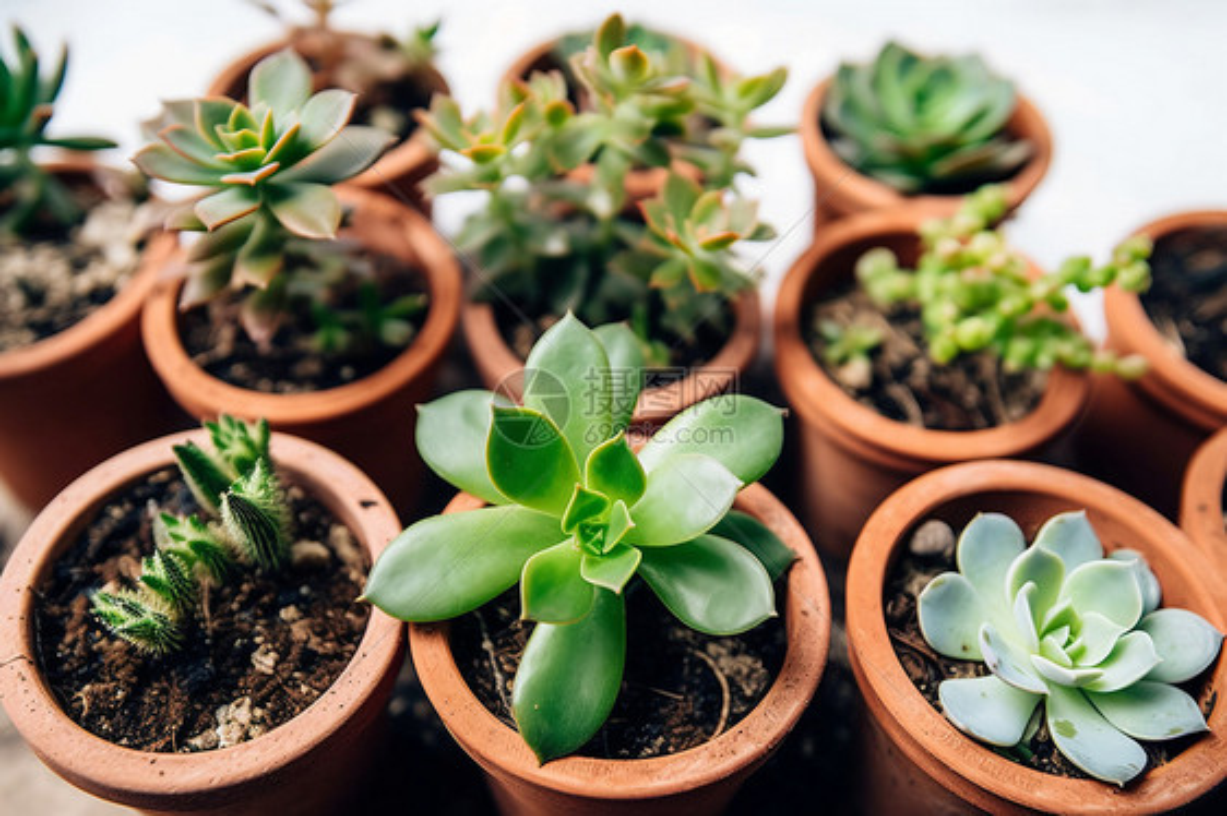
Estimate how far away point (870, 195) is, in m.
0.45
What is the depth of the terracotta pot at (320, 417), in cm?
39.4
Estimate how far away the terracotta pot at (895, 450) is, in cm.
39.9
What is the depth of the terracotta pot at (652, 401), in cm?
39.6
